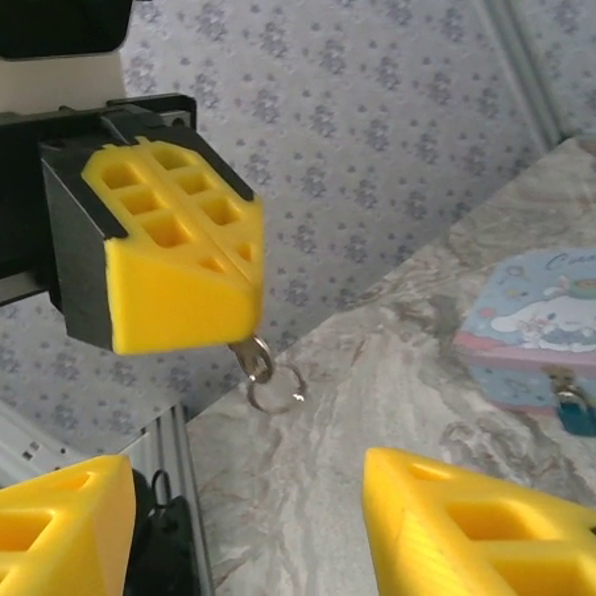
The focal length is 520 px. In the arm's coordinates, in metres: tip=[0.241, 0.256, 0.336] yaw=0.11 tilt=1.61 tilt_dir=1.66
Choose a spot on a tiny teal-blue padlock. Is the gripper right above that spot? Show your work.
Tiny teal-blue padlock: pixel (574, 413)
Where the gripper would land: below the image
Error right in the image ≈ 0.117 m
Error up in the image ≈ 0.247 m
Image right, in the arm's axes = (cos(yaw), sin(yaw)) = (cos(0.11), sin(0.11)) = (0.994, 0.110)
Image up, in the arm's axes = (-sin(yaw), cos(yaw)) = (-0.110, 0.994)
Move = error right · image right + error up · image up = 0.117 · (0.994, 0.110) + 0.247 · (-0.110, 0.994) = (0.089, 0.258) m
Target = tip + move = (0.241, 0.256) + (0.089, 0.258) = (0.330, 0.514) m
Distance to move = √(0.089² + 0.258²) = 0.273 m
Lined up (within 0.02 m)? 0.273 ≥ 0.02, so no
